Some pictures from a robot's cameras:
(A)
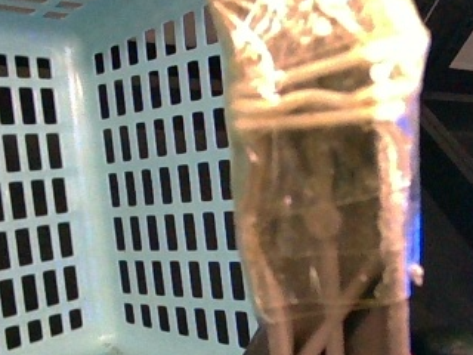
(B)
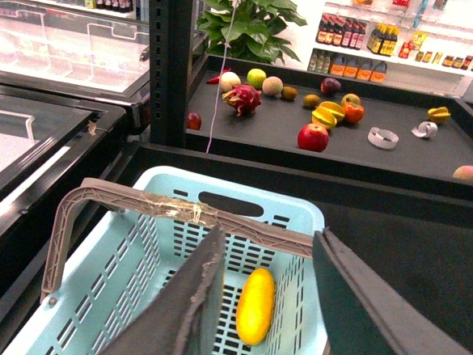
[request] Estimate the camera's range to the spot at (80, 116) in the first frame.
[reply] 0.352 m
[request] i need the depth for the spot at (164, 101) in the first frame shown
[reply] 0.303 m
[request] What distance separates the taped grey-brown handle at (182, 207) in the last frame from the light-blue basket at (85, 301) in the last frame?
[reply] 0.189 m
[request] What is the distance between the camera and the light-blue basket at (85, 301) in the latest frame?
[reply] 0.367 m
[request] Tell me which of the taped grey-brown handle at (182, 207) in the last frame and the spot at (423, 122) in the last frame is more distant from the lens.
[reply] the spot at (423, 122) in the last frame
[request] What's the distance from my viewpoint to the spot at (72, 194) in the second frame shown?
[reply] 0.305 m
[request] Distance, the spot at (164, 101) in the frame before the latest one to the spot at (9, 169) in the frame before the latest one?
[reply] 0.100 m
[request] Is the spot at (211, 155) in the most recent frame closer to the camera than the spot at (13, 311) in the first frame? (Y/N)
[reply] N
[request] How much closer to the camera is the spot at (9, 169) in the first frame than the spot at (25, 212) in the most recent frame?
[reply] 0.129 m
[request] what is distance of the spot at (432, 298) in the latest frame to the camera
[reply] 0.643 m
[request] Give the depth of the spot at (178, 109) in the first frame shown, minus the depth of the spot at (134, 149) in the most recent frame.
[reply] -0.484 m
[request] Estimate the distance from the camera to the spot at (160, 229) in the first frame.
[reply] 0.326 m
